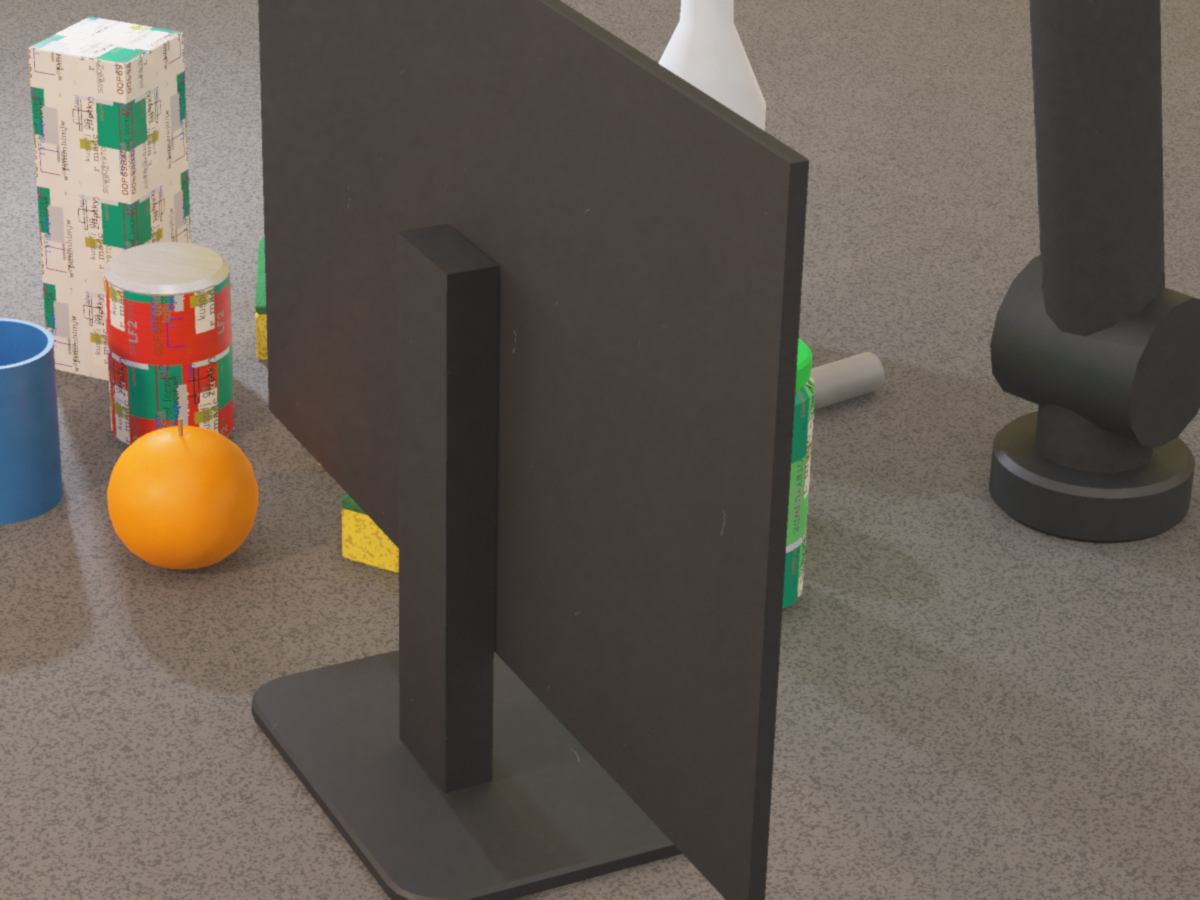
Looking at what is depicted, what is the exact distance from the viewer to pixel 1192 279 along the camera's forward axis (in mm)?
2062

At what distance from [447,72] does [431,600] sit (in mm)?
249

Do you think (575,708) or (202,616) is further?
(202,616)

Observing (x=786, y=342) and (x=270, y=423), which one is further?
(x=270, y=423)

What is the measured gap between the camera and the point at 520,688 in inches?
59.98

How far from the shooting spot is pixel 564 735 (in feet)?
4.87

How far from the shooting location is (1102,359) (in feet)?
5.45

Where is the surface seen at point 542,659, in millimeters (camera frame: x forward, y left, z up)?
(1365, 26, -96)

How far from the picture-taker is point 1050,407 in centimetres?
171.1

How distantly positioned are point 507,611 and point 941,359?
0.61 meters

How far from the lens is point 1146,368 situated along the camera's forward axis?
1655 millimetres

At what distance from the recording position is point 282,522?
170.2cm

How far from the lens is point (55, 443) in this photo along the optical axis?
5.579 ft

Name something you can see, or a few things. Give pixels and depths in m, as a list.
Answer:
- box (104, 168): 1.802 m
- can (169, 339): 1.738 m

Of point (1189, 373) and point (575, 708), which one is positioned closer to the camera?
point (575, 708)

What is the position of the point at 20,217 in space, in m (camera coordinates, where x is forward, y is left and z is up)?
(2.109, 0.410, 0.164)

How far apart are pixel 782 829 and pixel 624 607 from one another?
0.687 ft

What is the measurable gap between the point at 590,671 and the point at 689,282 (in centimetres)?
22.8
